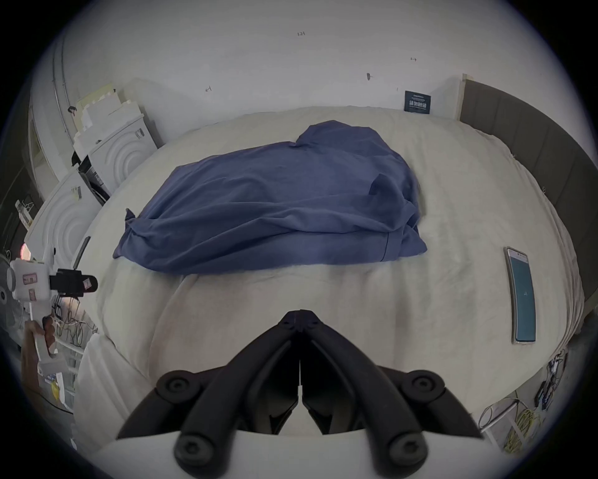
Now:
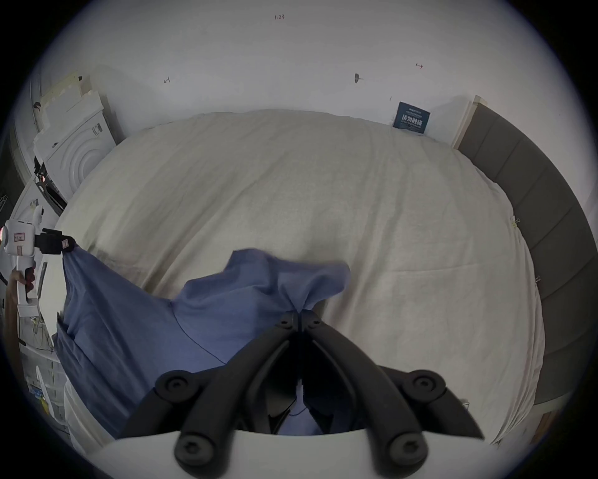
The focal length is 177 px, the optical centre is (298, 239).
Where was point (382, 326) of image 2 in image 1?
[432, 183]
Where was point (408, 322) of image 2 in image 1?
[447, 184]
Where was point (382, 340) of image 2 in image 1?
[436, 190]
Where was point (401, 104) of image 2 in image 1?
[406, 92]
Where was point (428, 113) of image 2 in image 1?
[429, 96]
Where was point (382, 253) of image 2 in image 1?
[416, 156]
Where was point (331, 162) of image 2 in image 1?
[368, 125]
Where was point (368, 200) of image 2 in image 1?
[398, 137]
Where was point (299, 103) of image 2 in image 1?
[326, 100]
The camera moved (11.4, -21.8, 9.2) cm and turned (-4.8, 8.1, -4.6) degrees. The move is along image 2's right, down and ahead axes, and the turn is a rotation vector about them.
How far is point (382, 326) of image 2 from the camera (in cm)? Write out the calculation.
Match in image 1: (432, 183)
Lens distortion: too large to triangulate
Depth by eye ≈ 19.2 cm
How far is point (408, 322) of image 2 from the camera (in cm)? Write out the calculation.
Match in image 1: (447, 184)
Lens distortion: too large to triangulate
Depth by eye ≈ 19.3 cm
